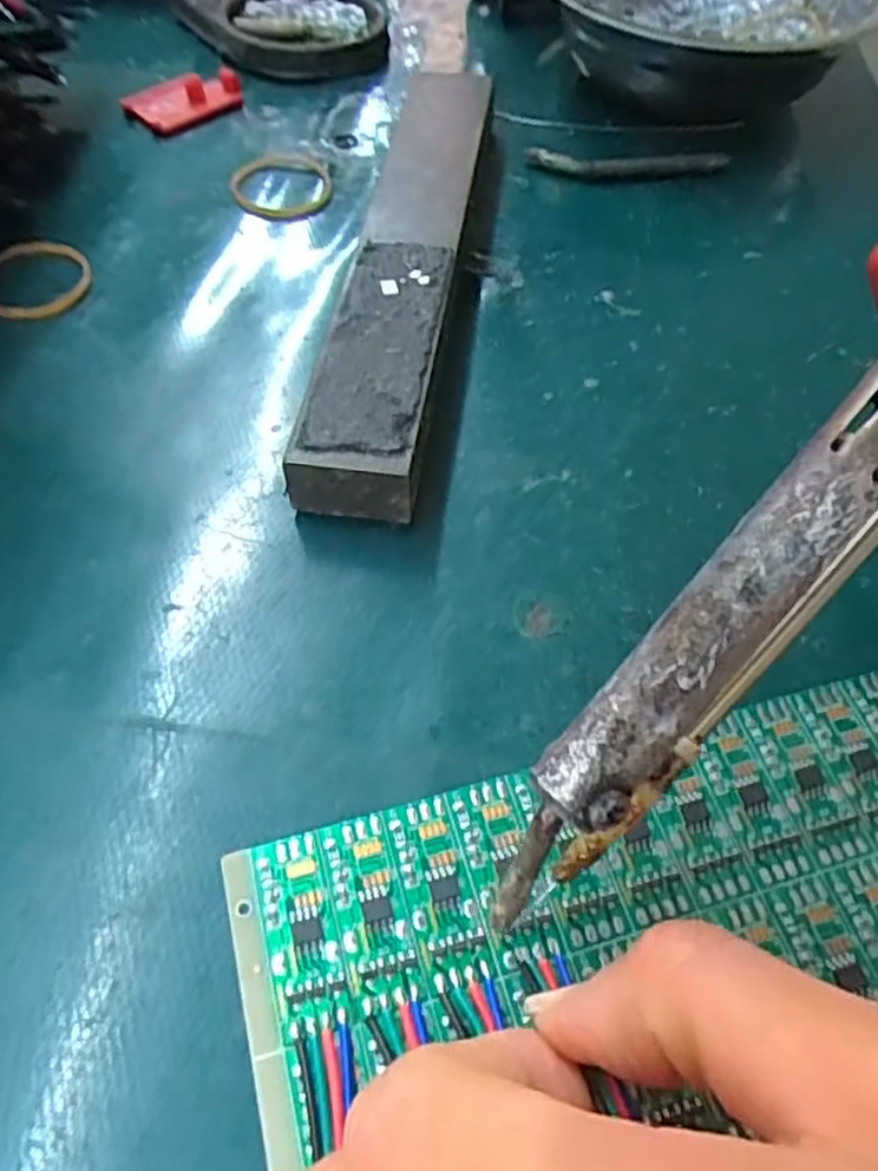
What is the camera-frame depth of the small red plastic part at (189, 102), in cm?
31.1
